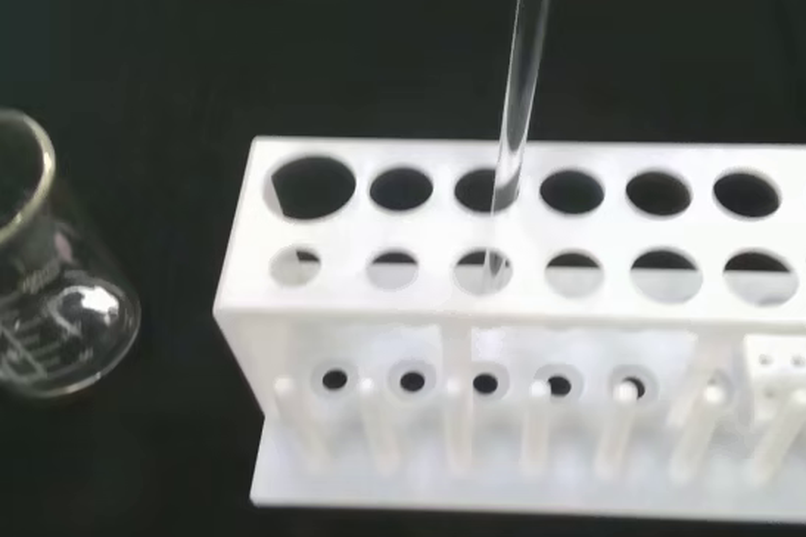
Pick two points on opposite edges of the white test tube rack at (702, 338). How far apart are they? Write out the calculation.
Physical size ≈ 13.1 cm
Opposite edges: (575, 512), (581, 143)
Size in the image = √((581 − 575)² + (512 − 143)²) = 369 px
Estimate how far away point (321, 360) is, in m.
0.356
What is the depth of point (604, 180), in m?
0.299
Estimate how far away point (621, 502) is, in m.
0.322
